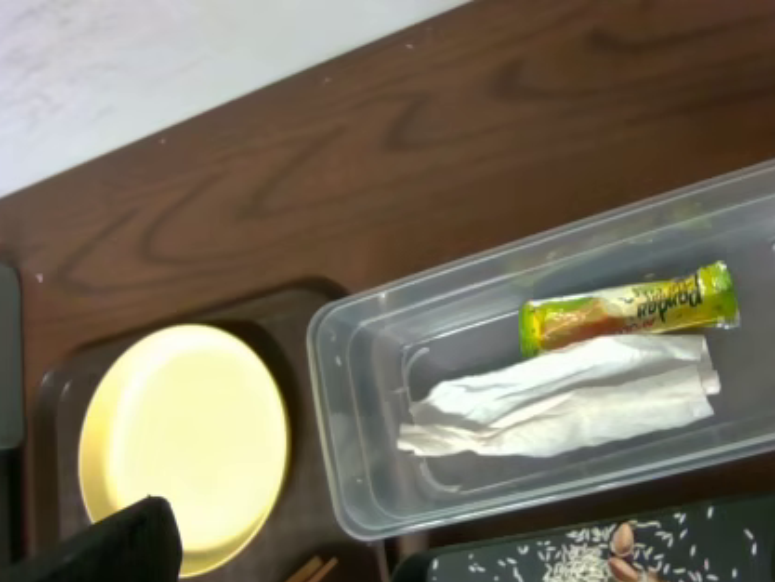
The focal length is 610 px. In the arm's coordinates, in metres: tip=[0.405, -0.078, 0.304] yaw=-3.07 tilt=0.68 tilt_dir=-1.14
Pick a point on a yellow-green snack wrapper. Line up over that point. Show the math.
Yellow-green snack wrapper: at (683, 304)
Spot straight below the gripper: (597, 481)
Error right in the picture ≈ 0.055 m
Error up in the picture ≈ 0.105 m
Picture right, in the arm's axes = (cos(yaw), sin(yaw)) = (cos(-3.07), sin(-3.07)) = (-0.997, -0.072)
Picture up, in the arm's axes = (-sin(yaw), cos(yaw)) = (0.072, -0.997)
Move = error right × picture right + error up × picture up = 0.055 × (-0.997, -0.072) + 0.105 × (0.072, -0.997) = (-0.047, -0.109) m
Target = tip + move = (0.405, -0.078) + (-0.047, -0.109) = (0.358, -0.187) m
Distance to move = √((-0.047)² + (-0.109)²) = 0.119 m
Lined up before the move (within 0.02 m)? 0.119 ≥ 0.02, so no
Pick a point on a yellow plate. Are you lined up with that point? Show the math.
Yellow plate: at (186, 421)
Spot straight below the gripper: (597, 481)
Error right in the picture ≈ -0.316 m
Error up in the picture ≈ 0.039 m
Picture right, in the arm's axes = (cos(yaw), sin(yaw)) = (cos(-3.07), sin(-3.07)) = (-0.997, -0.072)
Picture up, in the arm's axes = (-sin(yaw), cos(yaw)) = (0.072, -0.997)
Move = error right × picture right + error up × picture up = -0.316 × (-0.997, -0.072) + 0.039 × (0.072, -0.997) = (0.318, -0.016) m
Target = tip + move = (0.405, -0.078) + (0.318, -0.016) = (0.723, -0.094) m
Distance to move = √(0.318² + (-0.016)²) = 0.318 m
Lined up (within 0.02 m)? 0.318 ≥ 0.02, so no
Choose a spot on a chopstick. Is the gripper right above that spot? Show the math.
Chopstick: at (307, 577)
Spot straight below the gripper: (597, 481)
Error right in the picture ≈ -0.202 m
Error up in the picture ≈ -0.071 m
Picture right, in the arm's axes = (cos(yaw), sin(yaw)) = (cos(-3.07), sin(-3.07)) = (-0.997, -0.072)
Picture up, in the arm's axes = (-sin(yaw), cos(yaw)) = (0.072, -0.997)
Move = error right × picture right + error up × picture up = -0.202 × (-0.997, -0.072) + (-0.071) × (0.072, -0.997) = (0.196, 0.085) m
Target = tip + move = (0.405, -0.078) + (0.196, 0.085) = (0.601, 0.007) m
Distance to move = √(0.196² + 0.085²) = 0.214 m
Lined up (within 0.02 m)? 0.214 ≥ 0.02, so no
